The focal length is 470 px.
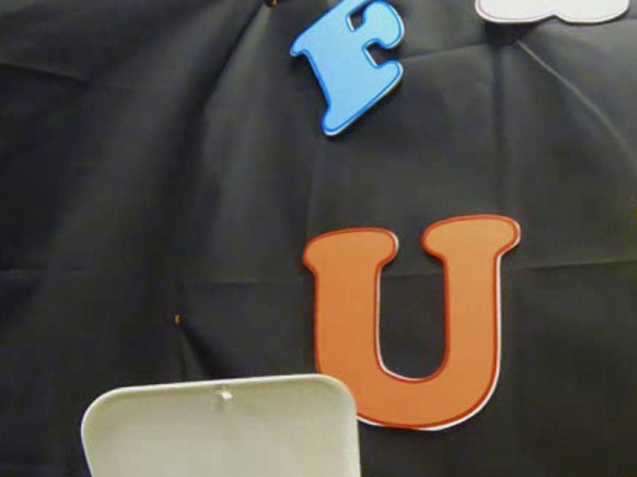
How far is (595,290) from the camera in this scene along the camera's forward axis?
0.400 metres

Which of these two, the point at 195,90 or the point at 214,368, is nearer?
the point at 214,368

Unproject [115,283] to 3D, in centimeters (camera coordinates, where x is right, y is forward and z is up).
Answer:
(-35.7, 74.1, -6.8)

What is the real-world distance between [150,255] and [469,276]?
54.7 cm

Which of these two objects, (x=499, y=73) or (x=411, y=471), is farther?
(x=499, y=73)

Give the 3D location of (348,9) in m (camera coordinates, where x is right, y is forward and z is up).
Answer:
(0.010, 0.773, 0.478)

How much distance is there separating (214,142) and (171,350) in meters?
0.408

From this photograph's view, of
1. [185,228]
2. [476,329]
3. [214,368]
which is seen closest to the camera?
[476,329]

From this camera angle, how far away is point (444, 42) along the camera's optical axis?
62.1 centimetres

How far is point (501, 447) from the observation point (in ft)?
1.395

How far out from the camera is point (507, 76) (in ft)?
1.774

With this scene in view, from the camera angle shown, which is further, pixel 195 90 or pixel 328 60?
pixel 195 90

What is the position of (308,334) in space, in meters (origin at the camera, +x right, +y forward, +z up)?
(-0.018, 0.627, -0.145)

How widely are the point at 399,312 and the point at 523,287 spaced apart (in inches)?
6.17

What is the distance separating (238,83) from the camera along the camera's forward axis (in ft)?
2.822

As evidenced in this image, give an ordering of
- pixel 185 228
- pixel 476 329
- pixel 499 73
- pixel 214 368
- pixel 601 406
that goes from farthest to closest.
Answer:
pixel 185 228, pixel 214 368, pixel 499 73, pixel 476 329, pixel 601 406

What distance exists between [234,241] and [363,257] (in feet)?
0.802

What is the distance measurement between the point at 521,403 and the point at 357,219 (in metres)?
0.343

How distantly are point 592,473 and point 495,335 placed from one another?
0.667ft

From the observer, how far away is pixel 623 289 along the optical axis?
14.96 inches

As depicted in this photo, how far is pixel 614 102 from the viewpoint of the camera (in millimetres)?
434

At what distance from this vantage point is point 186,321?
765 mm

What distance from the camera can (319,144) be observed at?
0.721m
